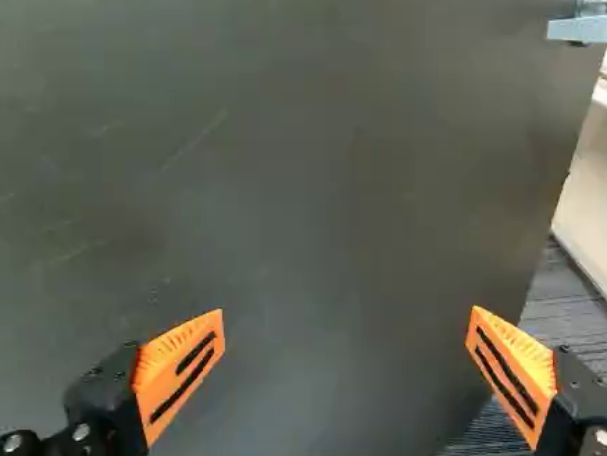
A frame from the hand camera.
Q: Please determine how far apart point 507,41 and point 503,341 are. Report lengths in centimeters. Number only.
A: 28.3
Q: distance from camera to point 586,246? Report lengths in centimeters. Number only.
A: 117.2
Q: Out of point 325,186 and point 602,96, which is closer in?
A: point 325,186
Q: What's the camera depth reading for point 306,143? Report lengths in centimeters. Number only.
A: 22.9
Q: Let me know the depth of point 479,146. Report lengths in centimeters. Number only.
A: 33.3
